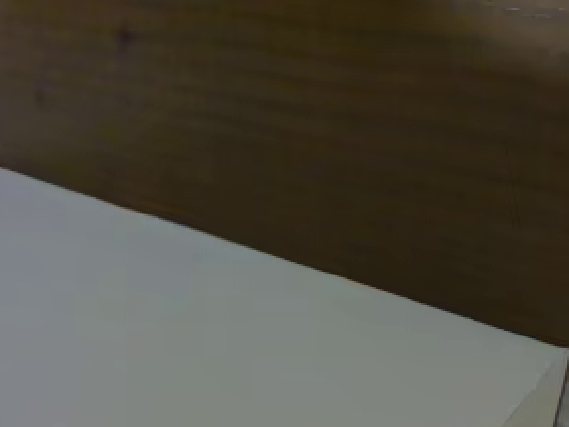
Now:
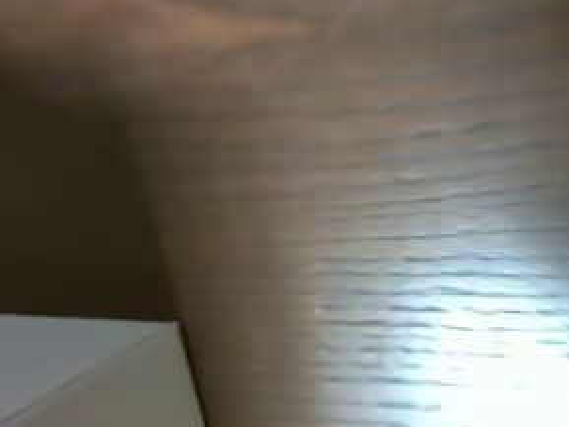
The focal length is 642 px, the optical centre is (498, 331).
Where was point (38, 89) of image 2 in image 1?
[494, 31]
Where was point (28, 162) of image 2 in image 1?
[439, 113]
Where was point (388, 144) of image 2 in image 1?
out of view
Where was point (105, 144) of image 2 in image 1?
[554, 115]
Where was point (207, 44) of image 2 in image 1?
out of view
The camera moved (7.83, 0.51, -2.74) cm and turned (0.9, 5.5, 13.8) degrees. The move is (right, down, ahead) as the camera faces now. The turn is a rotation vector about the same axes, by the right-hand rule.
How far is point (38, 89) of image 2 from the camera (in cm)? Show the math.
In image 1: (494, 31)
Lens distortion: too large to triangulate
Depth by eye ~ 14.1 cm
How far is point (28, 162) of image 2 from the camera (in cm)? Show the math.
In image 1: (439, 113)
Lens distortion: too large to triangulate
Depth by eye ~ 14.9 cm
